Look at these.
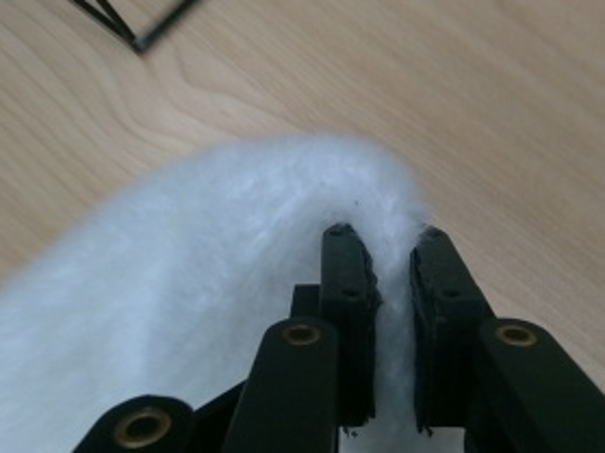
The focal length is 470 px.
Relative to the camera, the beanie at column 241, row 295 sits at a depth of 15.5 centimetres.
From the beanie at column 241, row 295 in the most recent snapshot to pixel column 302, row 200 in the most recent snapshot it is 3.7 centimetres.
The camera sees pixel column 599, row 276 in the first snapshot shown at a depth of 15.2 centimetres.
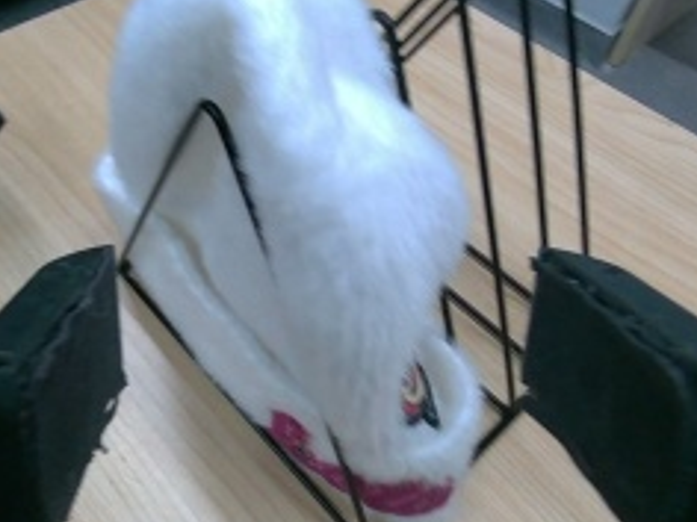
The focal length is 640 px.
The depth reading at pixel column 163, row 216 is 26.0 centimetres.
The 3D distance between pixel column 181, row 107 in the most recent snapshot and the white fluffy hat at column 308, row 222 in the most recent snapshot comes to 6.1 centimetres.
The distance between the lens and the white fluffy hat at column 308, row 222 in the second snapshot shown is 13.7 centimetres.
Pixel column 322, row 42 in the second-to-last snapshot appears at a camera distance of 18.7 centimetres.
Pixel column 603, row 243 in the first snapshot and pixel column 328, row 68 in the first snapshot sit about 11.9 centimetres from each other.
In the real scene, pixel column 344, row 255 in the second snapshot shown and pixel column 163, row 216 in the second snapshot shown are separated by 14.2 centimetres, point to point.
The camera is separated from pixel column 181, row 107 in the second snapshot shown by 17.2 centimetres.
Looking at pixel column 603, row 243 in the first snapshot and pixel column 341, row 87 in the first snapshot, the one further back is pixel column 341, row 87 in the first snapshot.
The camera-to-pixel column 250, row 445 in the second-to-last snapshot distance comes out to 5.1 centimetres.
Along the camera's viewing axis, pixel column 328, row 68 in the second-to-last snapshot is 18.3 centimetres out.
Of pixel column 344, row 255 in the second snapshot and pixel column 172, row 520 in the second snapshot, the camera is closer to pixel column 344, row 255 in the second snapshot.
